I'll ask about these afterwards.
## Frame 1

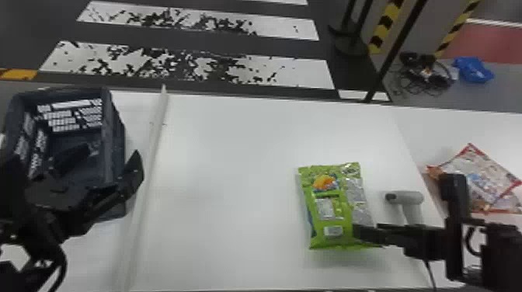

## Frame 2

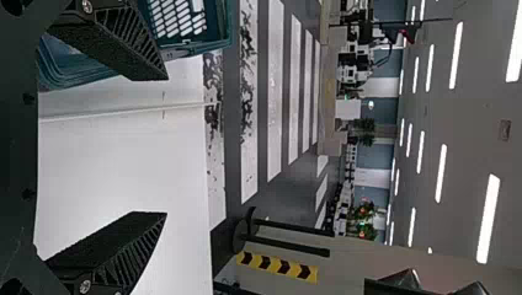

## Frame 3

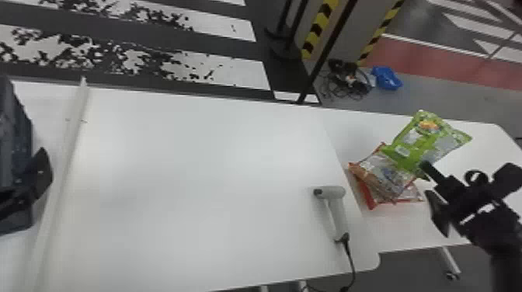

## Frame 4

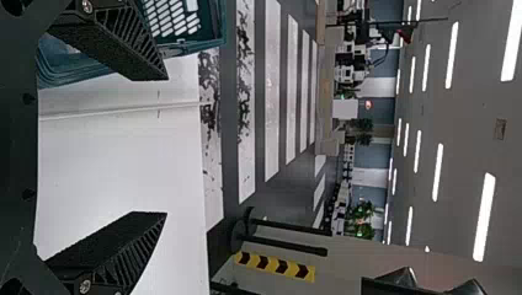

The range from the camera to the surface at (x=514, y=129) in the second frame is 300 centimetres.
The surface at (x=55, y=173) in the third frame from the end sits 34 centimetres from the camera.
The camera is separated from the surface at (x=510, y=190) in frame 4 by 293 centimetres.
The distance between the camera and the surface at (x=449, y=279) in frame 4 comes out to 228 centimetres.
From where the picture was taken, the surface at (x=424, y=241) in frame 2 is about 647 centimetres away.
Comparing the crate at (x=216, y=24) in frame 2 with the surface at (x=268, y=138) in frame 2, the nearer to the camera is the crate at (x=216, y=24) in frame 2.
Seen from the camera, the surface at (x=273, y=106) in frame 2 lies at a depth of 337 centimetres.
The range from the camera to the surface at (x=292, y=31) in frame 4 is 406 centimetres.
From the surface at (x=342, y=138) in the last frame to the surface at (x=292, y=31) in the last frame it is 502 centimetres.
